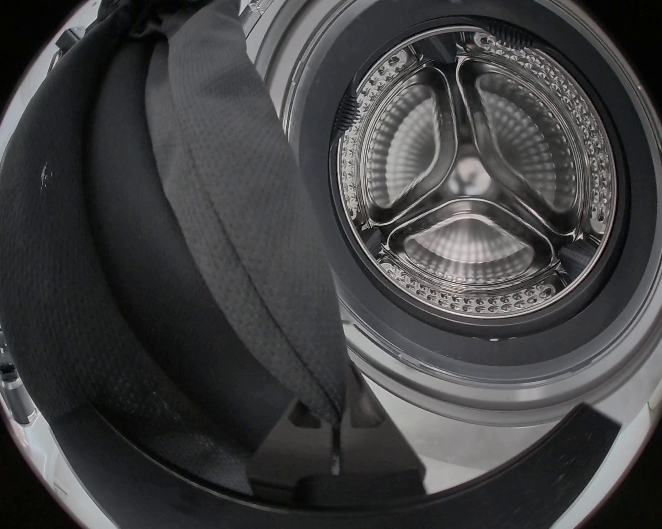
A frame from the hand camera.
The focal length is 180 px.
Straight-line distance, the spot at <470, 369> to the spot at <371, 340>, in m?
0.10
What is the depth value of the spot at <488, 258>, in m?
0.30
What's the depth to the spot at <362, 361>, in m?
0.21
